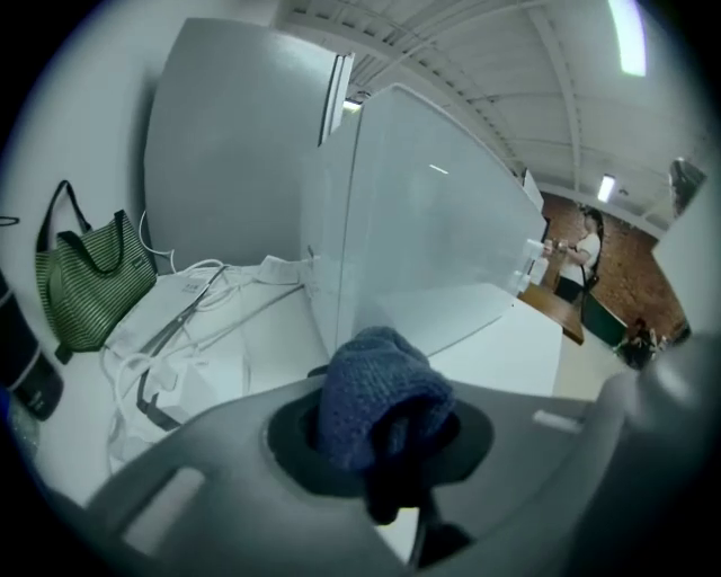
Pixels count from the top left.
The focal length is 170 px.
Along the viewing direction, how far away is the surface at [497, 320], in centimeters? 34.9cm
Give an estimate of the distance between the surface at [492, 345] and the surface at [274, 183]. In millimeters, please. 647mm
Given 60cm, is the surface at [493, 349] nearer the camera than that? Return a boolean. true
